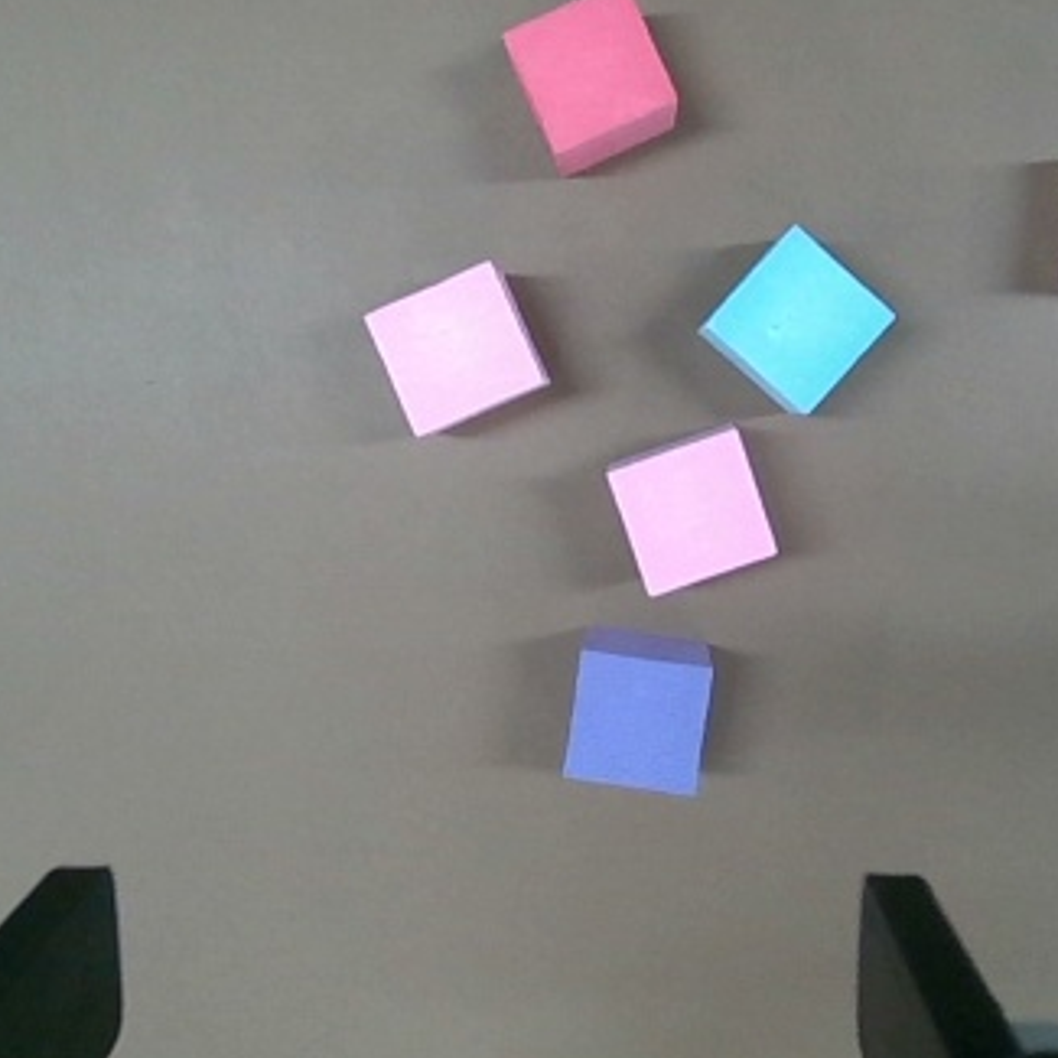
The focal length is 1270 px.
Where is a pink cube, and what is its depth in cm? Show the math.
Location: (590, 66)
Endpoints: (531, 106), (656, 51)
Apparent size = √((656 - 531)² + (106 - 51)²) = 137 px
Physical size ≈ 6.0 cm
Depth = focal length · physical size / apparent size = 1270 · 6.0 / 137 = 55.6 cm
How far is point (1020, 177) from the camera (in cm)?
60.8
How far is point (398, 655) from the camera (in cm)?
64.0
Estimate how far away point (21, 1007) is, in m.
0.124
